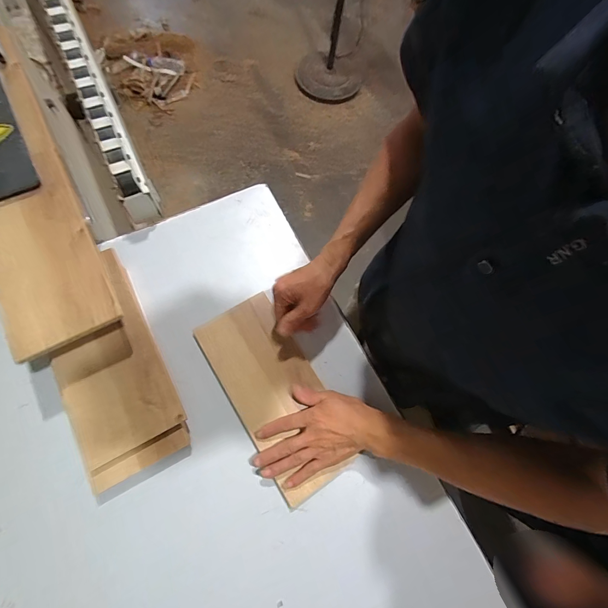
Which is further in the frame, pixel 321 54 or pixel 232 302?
pixel 321 54

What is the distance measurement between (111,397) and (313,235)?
132.7 centimetres

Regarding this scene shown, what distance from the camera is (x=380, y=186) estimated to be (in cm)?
42.3

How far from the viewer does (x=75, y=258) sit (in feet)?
1.408

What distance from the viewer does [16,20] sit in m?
1.076

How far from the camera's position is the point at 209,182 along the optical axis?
1.700m

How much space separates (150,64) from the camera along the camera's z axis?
1.941 meters

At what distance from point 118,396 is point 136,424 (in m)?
0.048

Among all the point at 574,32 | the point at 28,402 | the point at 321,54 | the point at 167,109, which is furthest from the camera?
the point at 321,54

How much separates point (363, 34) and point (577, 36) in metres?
2.611

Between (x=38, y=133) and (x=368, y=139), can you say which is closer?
(x=38, y=133)

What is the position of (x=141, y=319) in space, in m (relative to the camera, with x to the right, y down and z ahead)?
(-0.248, 0.024, 0.477)

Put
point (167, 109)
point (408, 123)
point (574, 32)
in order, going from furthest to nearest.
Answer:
point (167, 109) > point (408, 123) > point (574, 32)

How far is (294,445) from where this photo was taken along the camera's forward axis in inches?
17.56

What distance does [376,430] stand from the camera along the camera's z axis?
0.413m

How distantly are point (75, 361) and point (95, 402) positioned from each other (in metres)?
0.066

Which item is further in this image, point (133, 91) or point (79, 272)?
point (133, 91)

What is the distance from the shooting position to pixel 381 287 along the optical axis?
474mm

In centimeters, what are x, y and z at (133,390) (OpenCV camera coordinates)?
(-24.3, 12.3, 44.5)

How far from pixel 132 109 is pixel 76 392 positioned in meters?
2.009

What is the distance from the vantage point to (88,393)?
1.431 ft

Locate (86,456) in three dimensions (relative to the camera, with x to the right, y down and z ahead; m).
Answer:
(-0.288, 0.201, 0.414)

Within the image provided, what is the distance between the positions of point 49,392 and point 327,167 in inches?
67.50
